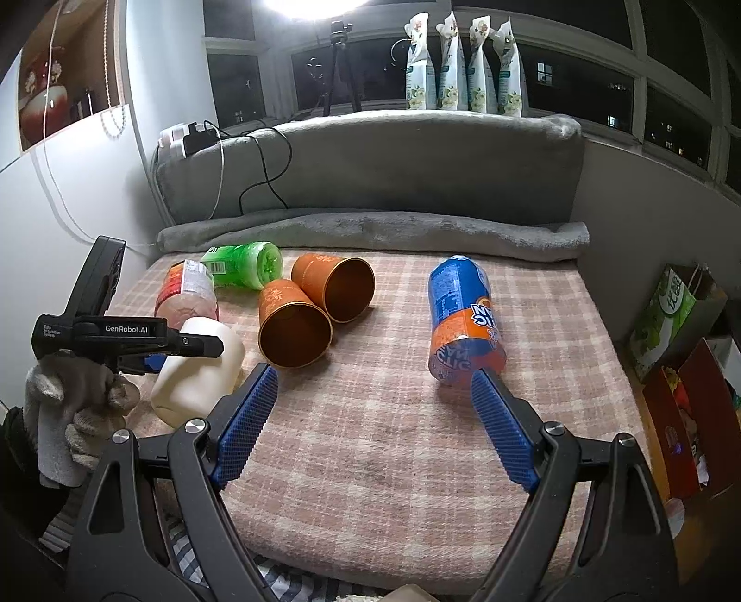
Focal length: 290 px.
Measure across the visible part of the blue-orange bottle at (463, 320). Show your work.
Real size ~ 5.2 cm
Edges: (431, 328), (492, 313)
Size in pixels = sqrt((492 - 431)**2 + (328 - 313)**2) = 63 px
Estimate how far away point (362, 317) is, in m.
0.313
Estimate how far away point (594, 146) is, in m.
0.279
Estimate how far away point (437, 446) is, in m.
0.190
